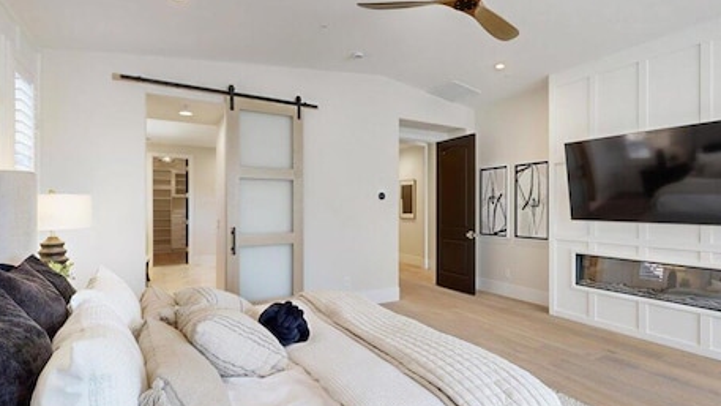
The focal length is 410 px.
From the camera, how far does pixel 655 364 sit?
3.09 meters

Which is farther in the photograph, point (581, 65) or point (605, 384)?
point (581, 65)

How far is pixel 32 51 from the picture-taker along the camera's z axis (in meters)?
3.90

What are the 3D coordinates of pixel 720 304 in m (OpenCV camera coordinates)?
(3.01, 0.84, 3.20)

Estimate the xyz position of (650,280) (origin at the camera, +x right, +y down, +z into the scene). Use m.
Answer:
(2.77, 0.73, 3.70)

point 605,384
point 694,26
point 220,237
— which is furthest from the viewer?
point 220,237

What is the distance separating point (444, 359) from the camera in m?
1.59

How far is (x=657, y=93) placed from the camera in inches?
141

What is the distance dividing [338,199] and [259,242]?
107cm

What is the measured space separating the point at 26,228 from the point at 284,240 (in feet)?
7.97

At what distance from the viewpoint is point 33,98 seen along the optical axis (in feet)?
12.8

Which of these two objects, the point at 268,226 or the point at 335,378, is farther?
the point at 268,226

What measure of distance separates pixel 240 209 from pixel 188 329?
3.13 meters

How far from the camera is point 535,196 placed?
17.1 ft

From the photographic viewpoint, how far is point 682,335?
11.1ft

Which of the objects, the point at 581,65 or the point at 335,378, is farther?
the point at 581,65

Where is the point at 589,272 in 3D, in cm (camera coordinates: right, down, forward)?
(245, 74, 421)

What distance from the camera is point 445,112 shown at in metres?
5.90

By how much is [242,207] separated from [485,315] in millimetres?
3006

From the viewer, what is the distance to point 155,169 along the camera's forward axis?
390 inches

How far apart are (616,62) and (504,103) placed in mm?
1878

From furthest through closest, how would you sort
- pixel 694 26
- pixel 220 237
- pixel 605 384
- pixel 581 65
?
pixel 220 237 → pixel 581 65 → pixel 694 26 → pixel 605 384

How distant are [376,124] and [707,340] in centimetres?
403
